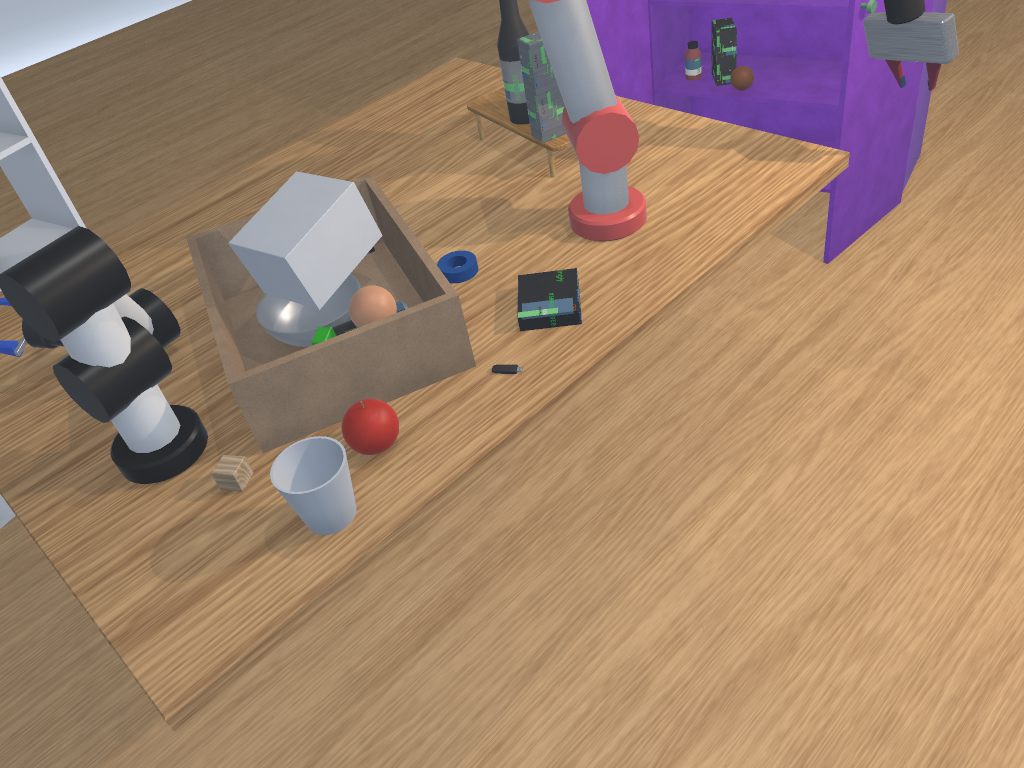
<question>Between the plug at (506,369) and the point at (337,527), what's closest to the camera? Reply in plain English.</question>
<answer>The point at (337,527) is in front.</answer>
<question>If I'm looking through this camera, how far away is the cup at (311,472)? Reply in plain English.</question>
<answer>Estimated at 39.2 inches.</answer>
<question>Where along the depth axis is the box at (549,300), counting from the camera? Reply in plain English.</question>
<answer>47.3 inches from the camera.</answer>
<question>Looking at this photo, what's the depth of the point at (572,741)? Reply in plain English.</question>
<answer>Maybe 55.8 inches.</answer>
<question>camera to the point at (683,697) longer than camera to the point at (279,252)? Answer yes or no.</question>
<answer>Yes</answer>
